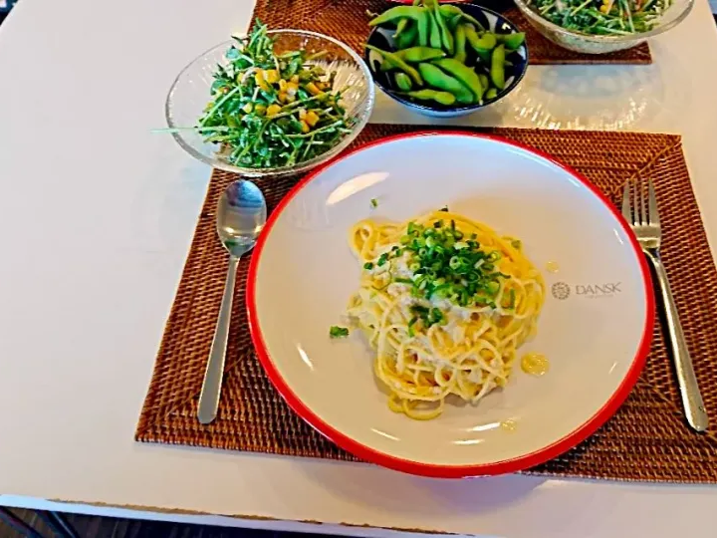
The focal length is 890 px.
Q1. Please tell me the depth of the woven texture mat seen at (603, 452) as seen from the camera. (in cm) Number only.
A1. 57.2

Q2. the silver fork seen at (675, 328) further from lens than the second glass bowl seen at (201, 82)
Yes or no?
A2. no

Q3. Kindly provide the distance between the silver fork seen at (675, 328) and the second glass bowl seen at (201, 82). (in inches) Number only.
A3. 17.3

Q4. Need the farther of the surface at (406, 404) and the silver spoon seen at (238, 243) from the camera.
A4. silver spoon seen at (238, 243)

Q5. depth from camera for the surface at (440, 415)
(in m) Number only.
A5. 0.573

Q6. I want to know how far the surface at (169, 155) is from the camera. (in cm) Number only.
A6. 75.4

